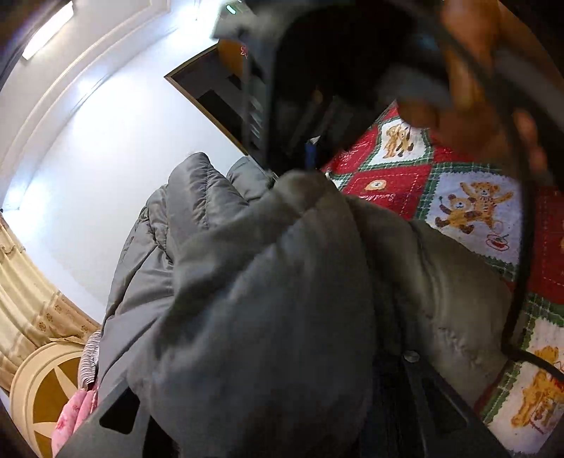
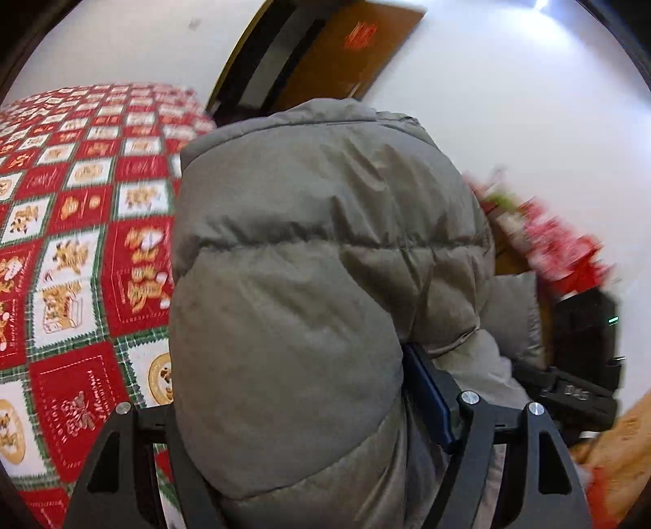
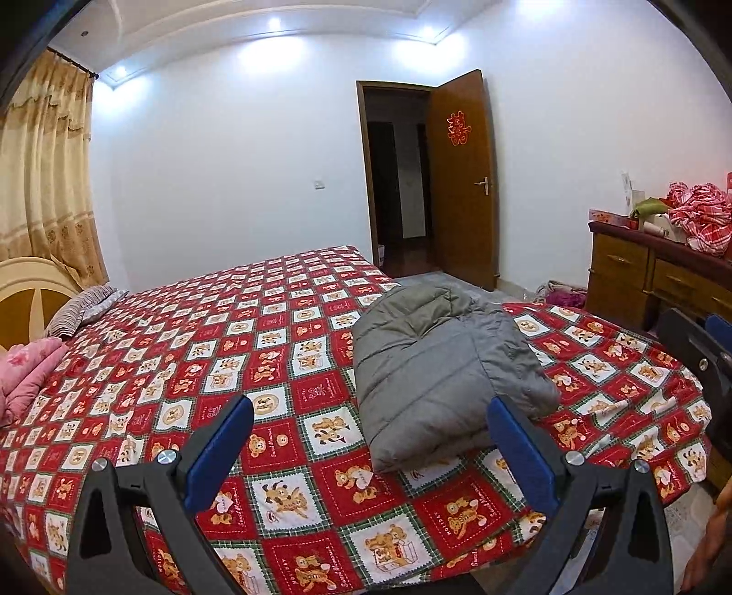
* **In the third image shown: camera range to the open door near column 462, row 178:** 2.51 meters
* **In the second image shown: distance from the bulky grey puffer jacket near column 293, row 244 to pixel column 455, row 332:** 0.09 meters
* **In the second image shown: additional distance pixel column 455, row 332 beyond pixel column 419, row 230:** 0.02 meters
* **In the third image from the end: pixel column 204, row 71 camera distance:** 2.05 meters
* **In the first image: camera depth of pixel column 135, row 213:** 1.86 meters
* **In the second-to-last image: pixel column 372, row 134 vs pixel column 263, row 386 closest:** pixel column 263, row 386
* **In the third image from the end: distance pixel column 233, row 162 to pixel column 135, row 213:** 1.19 meters
